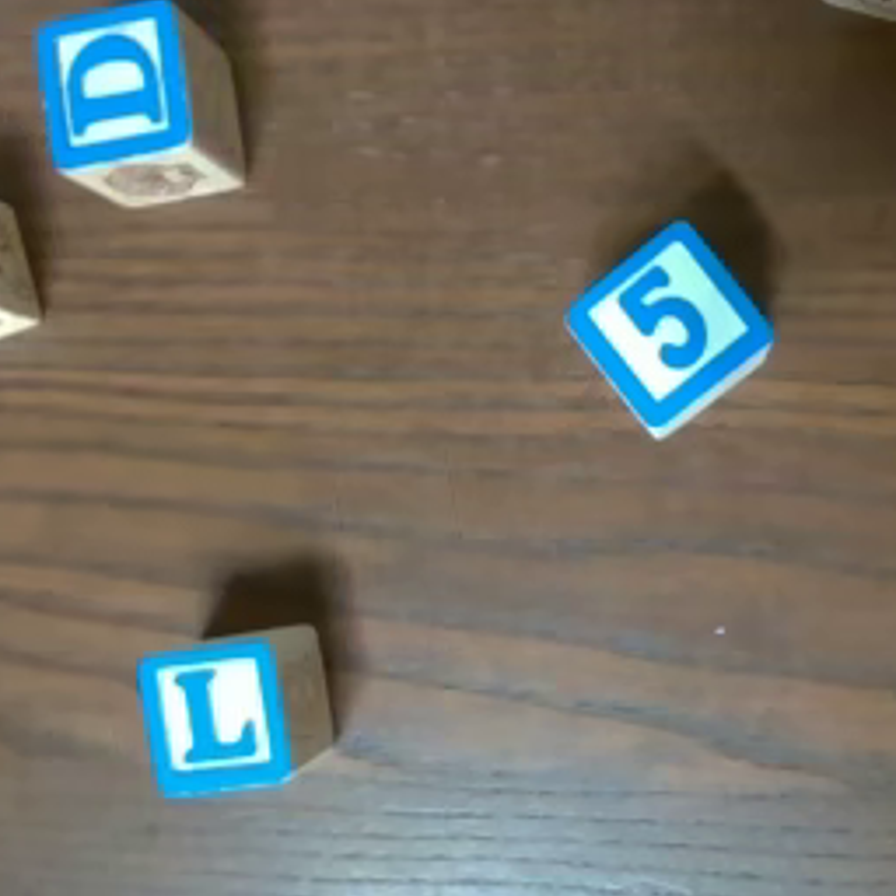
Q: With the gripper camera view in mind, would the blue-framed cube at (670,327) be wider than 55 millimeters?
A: No.
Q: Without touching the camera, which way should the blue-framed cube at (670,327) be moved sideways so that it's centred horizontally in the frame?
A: Left.
